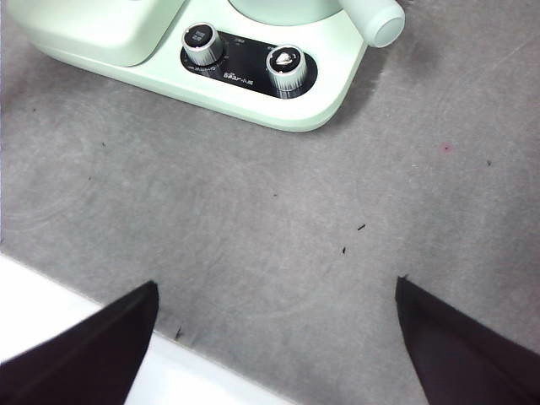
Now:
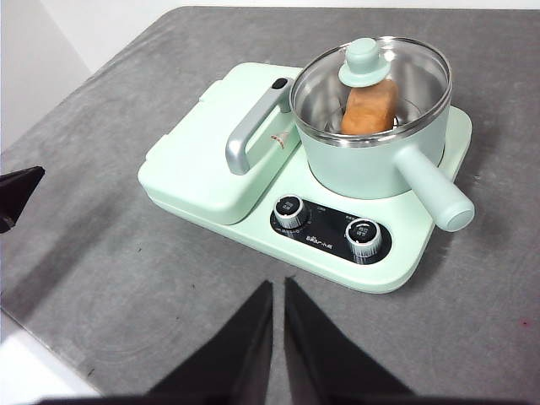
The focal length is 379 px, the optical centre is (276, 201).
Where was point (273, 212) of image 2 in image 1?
[183, 47]
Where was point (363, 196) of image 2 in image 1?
[286, 21]
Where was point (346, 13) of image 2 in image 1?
out of view
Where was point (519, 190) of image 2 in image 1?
[453, 13]
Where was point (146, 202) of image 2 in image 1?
[32, 53]
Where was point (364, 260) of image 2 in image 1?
[289, 94]
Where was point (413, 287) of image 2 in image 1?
[339, 124]
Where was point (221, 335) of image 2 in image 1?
on the gripper
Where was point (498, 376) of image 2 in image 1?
[417, 199]
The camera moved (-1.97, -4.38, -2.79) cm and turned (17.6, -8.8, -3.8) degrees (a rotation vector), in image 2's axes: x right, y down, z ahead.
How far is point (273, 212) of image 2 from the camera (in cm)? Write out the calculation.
Same point in image 1: (183, 47)
Lens distortion: small
Without the rotation = (183, 47) rotated by (-17.6, 8.8, 3.8) degrees = (253, 170)
Parallax in y = 170 - 212 = -42 px
Pixels from centre = 170 - 201 = -31 px
Depth = (focal length * move down - pixels from centre * move ahead) / parallax = (379 * (-4.38) - (-31) * (-2.79)) / (-42) = (-1660.02 - 86.49) / (-42) = -1746.51 / (-42) = 41.6 cm
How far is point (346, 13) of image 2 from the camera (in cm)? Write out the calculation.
Same point in image 1: out of view, so can't triangulate
Estimated depth: about 76.9 cm
